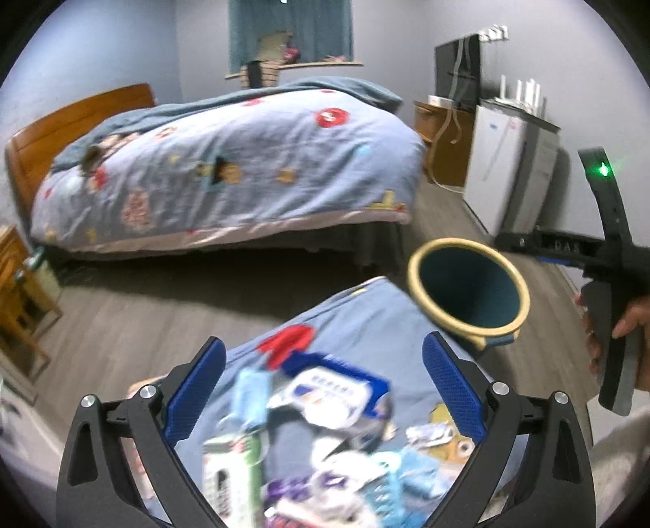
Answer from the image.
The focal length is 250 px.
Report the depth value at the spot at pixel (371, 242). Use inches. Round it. 25 in.
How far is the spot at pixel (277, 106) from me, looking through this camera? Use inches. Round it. It's 21 in away.
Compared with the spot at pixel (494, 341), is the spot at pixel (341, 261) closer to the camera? Nope
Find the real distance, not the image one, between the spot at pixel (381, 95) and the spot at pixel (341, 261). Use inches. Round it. ~22 in
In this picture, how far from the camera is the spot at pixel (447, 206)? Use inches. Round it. 47 in from the camera.
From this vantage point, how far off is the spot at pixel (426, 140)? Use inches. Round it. Around 52 in.
